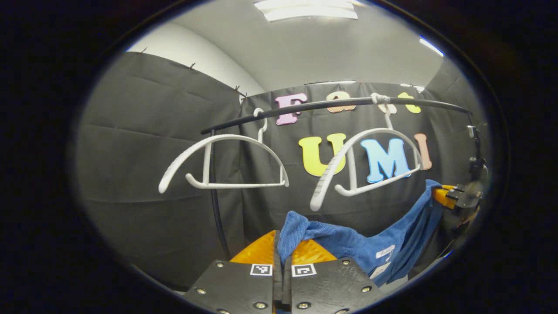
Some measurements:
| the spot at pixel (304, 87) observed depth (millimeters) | 1155 |
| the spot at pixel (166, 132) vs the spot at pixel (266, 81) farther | spot at pixel (266, 81) |
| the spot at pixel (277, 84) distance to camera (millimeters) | 2726 |
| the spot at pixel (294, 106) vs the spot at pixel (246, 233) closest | spot at pixel (294, 106) |
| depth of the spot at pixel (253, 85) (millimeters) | 2403 |
